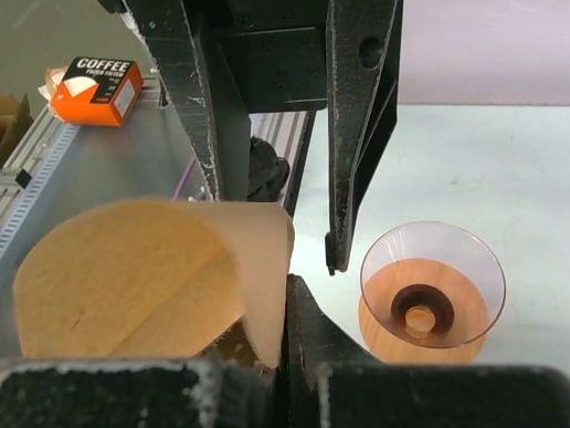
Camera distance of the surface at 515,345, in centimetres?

Around 50.6 cm.

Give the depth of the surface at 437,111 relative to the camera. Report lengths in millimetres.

Around 753 mm.

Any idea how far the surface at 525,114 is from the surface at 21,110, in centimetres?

Around 125.5 cm.

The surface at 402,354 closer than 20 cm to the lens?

No.

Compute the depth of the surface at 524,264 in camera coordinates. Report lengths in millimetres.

Around 563 mm.

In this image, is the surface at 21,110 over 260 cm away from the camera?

No.

